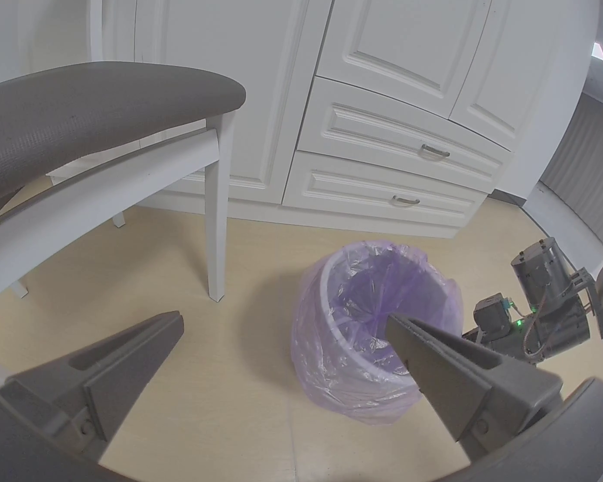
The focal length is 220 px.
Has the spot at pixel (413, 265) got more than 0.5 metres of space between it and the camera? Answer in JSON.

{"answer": false}

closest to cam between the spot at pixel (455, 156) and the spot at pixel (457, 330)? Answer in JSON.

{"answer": "spot at pixel (457, 330)"}

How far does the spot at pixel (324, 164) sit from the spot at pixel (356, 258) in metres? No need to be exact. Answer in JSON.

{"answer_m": 0.31}

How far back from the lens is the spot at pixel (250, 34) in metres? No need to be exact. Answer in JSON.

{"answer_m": 0.32}

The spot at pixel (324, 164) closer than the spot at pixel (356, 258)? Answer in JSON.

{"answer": false}

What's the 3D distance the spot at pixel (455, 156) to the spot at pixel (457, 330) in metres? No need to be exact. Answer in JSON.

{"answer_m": 0.53}

